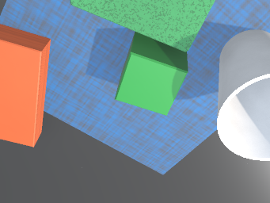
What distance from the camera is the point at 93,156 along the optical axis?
0.437 metres

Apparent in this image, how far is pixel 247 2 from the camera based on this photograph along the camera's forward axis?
0.293m

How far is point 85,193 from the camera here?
489mm

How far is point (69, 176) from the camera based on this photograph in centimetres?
46.7
